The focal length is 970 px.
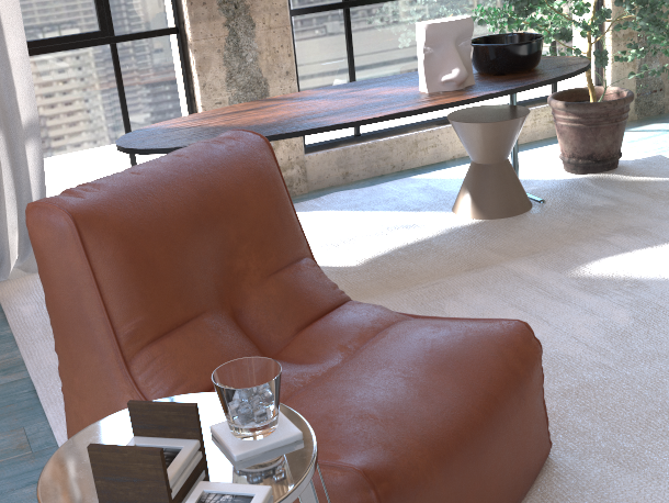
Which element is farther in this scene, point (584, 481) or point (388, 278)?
point (388, 278)

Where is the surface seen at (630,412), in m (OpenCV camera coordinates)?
(0.73, 0.40, 2.41)

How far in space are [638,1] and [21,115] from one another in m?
2.49

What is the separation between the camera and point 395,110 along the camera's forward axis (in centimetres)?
350

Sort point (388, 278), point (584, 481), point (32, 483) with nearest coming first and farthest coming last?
point (584, 481), point (32, 483), point (388, 278)

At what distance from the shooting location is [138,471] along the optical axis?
3.69ft

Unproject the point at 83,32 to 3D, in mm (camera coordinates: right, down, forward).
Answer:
(-1034, -902, 4027)

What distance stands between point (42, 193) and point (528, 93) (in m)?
2.54

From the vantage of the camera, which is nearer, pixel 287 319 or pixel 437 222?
pixel 287 319

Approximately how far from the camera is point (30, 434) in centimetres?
261

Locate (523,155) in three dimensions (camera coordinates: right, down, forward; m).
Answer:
(0.93, -0.47, 4.79)

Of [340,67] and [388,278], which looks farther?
[340,67]

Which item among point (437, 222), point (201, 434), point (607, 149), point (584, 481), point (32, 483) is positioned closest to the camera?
point (201, 434)

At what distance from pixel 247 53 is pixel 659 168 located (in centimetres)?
190

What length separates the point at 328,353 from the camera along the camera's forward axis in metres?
2.11

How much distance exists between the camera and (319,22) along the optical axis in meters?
4.46

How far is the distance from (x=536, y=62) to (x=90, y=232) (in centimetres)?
250

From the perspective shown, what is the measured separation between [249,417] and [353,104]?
2.57 meters

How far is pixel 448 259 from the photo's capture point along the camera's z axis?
3.52 m

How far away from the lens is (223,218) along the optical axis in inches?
84.7

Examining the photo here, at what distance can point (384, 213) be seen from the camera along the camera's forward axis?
412 cm

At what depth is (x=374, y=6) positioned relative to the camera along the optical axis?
455cm

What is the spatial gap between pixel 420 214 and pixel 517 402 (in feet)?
6.88
